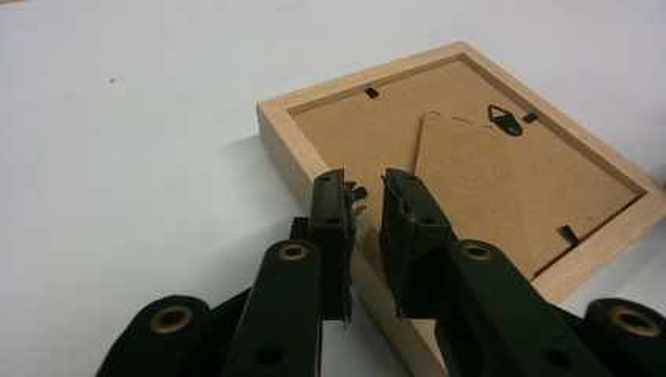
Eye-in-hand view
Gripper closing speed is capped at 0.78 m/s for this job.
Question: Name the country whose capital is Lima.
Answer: Peru

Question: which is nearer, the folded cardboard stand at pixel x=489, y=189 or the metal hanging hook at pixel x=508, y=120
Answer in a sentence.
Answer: In this photo, of the folded cardboard stand at pixel x=489, y=189 and the metal hanging hook at pixel x=508, y=120, the one closer to the camera is the folded cardboard stand.

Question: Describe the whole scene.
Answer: A light wooden picture frame lies face down on a pale surface, showing its brown backing board, a hanging hook and small dark tabs. The black jaws of a gripper reach in from the bottom of the view, over the near edge of the frame.

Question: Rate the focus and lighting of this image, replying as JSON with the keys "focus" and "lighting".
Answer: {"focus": "slightly soft", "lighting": "dim but even"}

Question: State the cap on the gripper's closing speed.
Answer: The gripper's closing speed is capped at 0.78 m/s.

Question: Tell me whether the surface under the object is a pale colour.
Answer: Yes, the surface is a pale, whitish colour.

